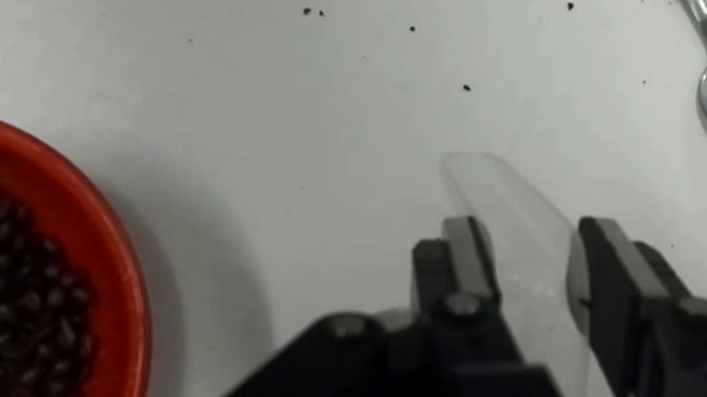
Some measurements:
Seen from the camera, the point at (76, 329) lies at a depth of 309 millimeters.
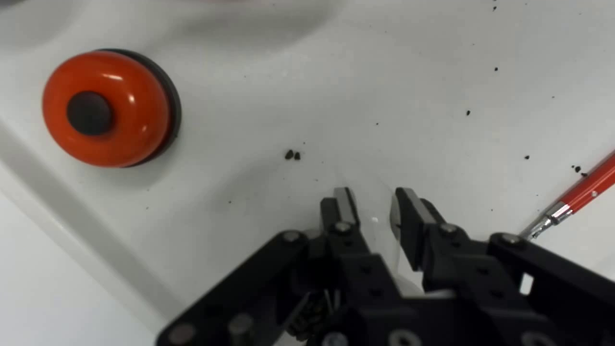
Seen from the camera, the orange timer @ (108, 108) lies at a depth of 182 millimeters.
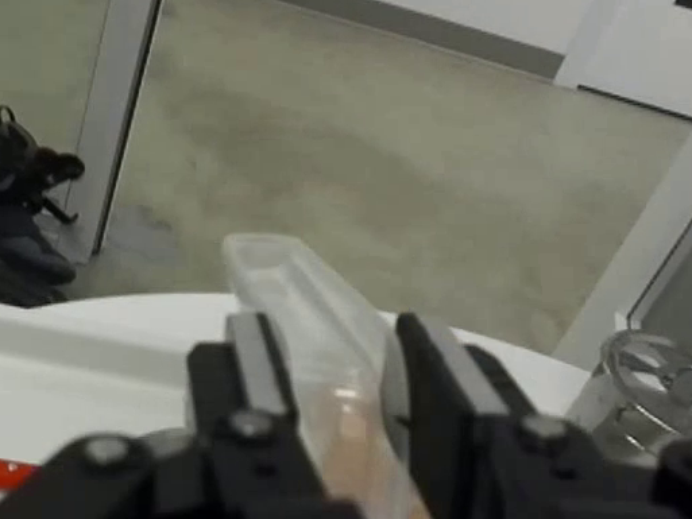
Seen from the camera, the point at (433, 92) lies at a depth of 2929 millimeters.
